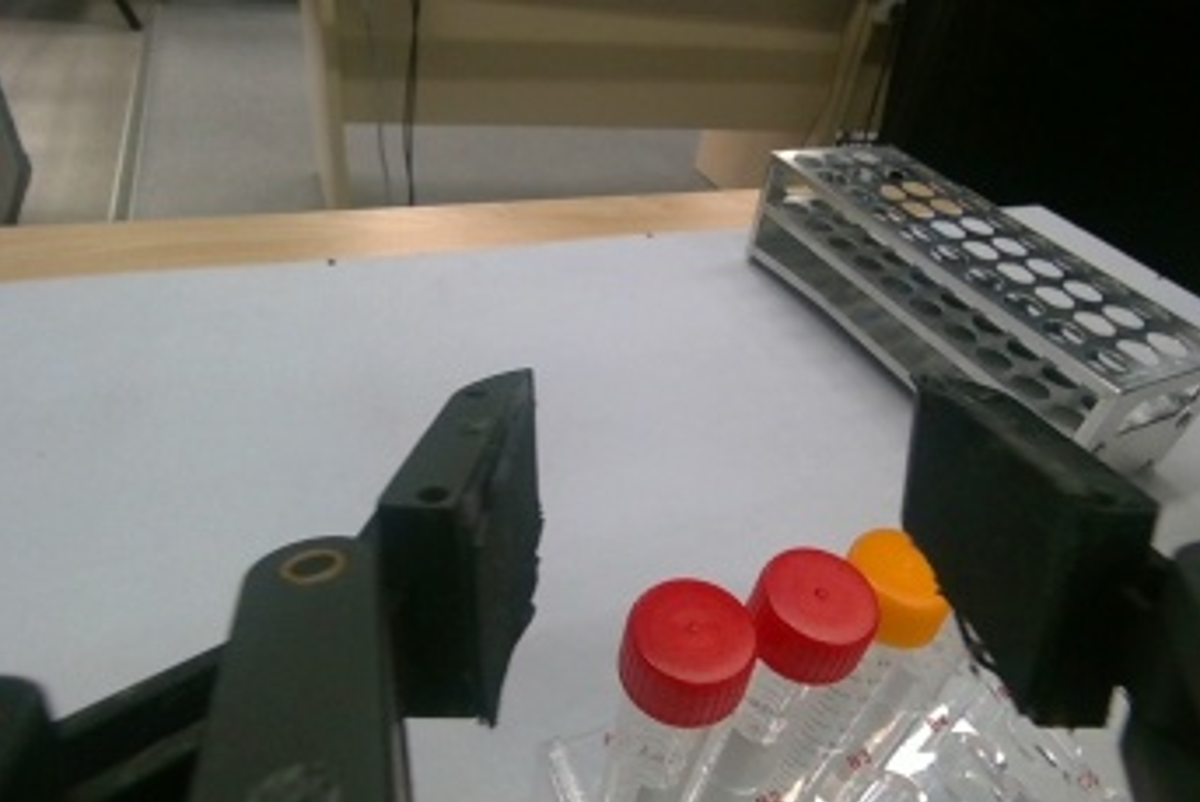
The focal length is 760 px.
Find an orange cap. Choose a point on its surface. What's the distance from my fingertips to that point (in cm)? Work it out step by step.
Where the fingertips would meet: pixel (714, 433), depth ≈ 11.2 cm
Orange cap: pixel (886, 555), depth ≈ 14.1 cm
Forward = object depth - fingertip depth = 14.1 - 11.2 = 2.9 cm
Right of the fingertips ≈ 3.5 cm
Down from the fingertips ≈ 2.3 cm
Straight-line distance = √(forward² + right² + down²) = √(2.9² + 3.5² + 2.3²) = 5.1 cm
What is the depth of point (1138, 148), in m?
1.178
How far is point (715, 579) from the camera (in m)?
0.290
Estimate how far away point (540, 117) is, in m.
1.606
